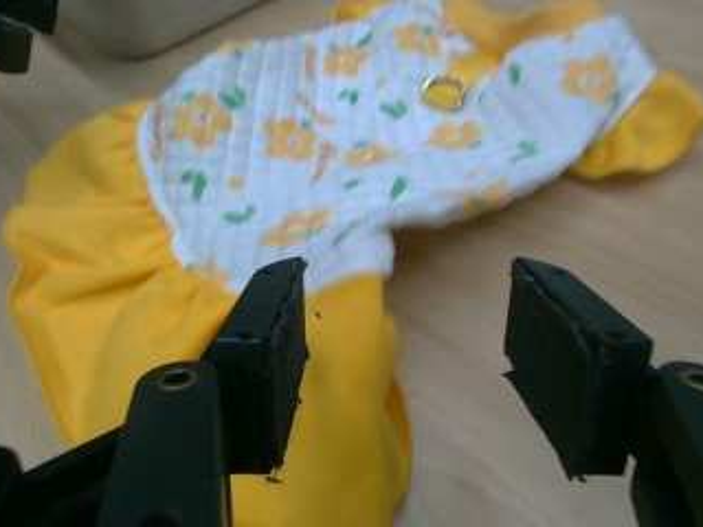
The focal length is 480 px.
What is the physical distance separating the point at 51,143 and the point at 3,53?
64mm

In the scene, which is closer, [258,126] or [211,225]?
[211,225]

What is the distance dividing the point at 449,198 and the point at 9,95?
0.31 metres

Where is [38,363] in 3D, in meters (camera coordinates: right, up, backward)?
(-0.122, -0.039, -0.188)

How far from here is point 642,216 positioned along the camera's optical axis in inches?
7.68

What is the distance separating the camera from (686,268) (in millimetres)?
177

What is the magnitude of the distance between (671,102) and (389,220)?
155 mm

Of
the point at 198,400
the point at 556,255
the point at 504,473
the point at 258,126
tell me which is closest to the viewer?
the point at 198,400

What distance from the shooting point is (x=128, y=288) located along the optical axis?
20.1 cm

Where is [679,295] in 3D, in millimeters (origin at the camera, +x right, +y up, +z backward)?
(121, -12, -171)

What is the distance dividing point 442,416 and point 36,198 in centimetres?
21.8

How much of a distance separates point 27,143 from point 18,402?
0.568 ft

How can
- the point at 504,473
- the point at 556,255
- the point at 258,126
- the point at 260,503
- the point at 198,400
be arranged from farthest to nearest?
the point at 258,126
the point at 556,255
the point at 504,473
the point at 260,503
the point at 198,400

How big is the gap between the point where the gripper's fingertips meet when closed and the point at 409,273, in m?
0.08

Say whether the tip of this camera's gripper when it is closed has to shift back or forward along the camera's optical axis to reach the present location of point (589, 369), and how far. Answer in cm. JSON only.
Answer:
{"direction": "back", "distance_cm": 4.2}

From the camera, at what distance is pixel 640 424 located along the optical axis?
70 millimetres

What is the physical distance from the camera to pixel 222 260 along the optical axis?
0.20 meters

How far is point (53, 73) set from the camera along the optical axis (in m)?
0.33

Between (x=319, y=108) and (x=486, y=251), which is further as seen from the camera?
(x=319, y=108)

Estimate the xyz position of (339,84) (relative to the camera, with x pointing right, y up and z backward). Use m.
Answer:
(-0.006, 0.095, -0.252)

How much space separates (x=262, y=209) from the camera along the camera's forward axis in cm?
20.9

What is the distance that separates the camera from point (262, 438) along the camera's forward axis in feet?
0.25

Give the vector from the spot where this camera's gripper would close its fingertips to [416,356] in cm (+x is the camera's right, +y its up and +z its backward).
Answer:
(1.1, -2.5, -5.9)

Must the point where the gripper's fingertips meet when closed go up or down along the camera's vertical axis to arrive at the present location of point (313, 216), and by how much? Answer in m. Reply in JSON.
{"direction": "up", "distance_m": 0.028}

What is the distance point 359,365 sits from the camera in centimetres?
13.0

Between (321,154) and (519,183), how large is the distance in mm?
90
